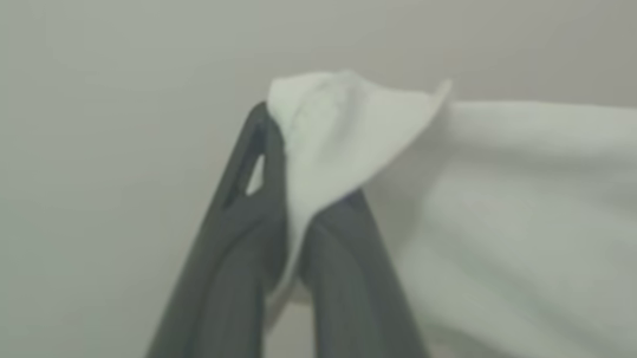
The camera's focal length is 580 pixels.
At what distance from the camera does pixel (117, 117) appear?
Estimated at 376 mm.
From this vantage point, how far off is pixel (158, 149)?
Close to 387 mm.
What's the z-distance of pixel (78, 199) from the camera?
That's 398 mm.
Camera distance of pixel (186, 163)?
393 mm from the camera.
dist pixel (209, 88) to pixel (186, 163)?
Looks like 56 mm.
